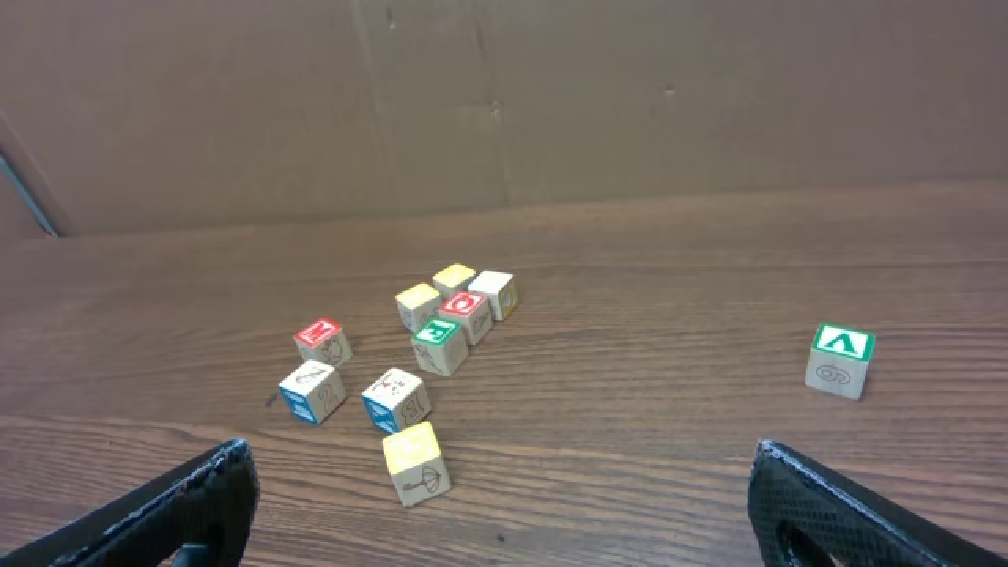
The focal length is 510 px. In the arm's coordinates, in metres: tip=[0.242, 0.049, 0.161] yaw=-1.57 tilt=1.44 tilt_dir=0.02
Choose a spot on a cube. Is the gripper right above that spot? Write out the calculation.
Cube: pixel (397, 402)
Going straight down, the gripper lands: below the picture
Offset right in the picture ≈ -0.091 m
Offset up in the picture ≈ 0.175 m
Picture right, in the arm's axes = (cos(yaw), sin(yaw)) = (cos(-1.57), sin(-1.57)) = (0.001, -1.000)
Picture up, in the arm's axes = (-sin(yaw), cos(yaw)) = (1.000, 0.001)
Move = offset right * picture right + offset up * picture up = -0.091 * (0.001, -1.000) + 0.175 * (1.000, 0.001) = (0.175, 0.091) m
Goal = tip + move = (0.242, 0.049) + (0.175, 0.091) = (0.417, 0.140) m
Length of the move = sqrt(0.175^2 + 0.091^2) = 0.197 m
Lined up (within 0.02 m)? 0.197 >= 0.02, so no
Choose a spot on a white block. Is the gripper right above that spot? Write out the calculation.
White block: pixel (492, 284)
Going straight down, the gripper lands: below the picture
Offset right in the picture ≈ -0.032 m
Offset up in the picture ≈ 0.304 m
Picture right, in the arm's axes = (cos(yaw), sin(yaw)) = (cos(-1.57), sin(-1.57)) = (0.001, -1.000)
Picture up, in the arm's axes = (-sin(yaw), cos(yaw)) = (1.000, 0.001)
Move = offset right * picture right + offset up * picture up = -0.032 * (0.001, -1.000) + 0.304 * (1.000, 0.001) = (0.304, 0.032) m
Goal = tip + move = (0.242, 0.049) + (0.304, 0.032) = (0.546, 0.081) m
Length of the move = sqrt(0.304^2 + 0.032^2) = 0.306 m
Lined up (within 0.02 m)? 0.306 >= 0.02, so no
